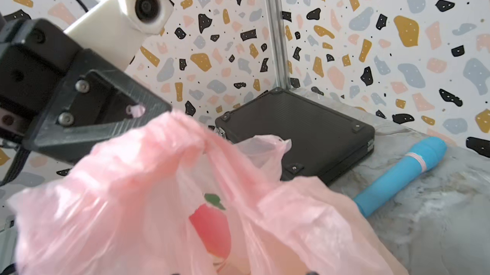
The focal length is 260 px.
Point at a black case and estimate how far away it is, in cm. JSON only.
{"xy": [332, 139], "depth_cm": 47.2}
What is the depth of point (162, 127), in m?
0.11
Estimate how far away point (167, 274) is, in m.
0.12
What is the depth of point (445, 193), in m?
0.41
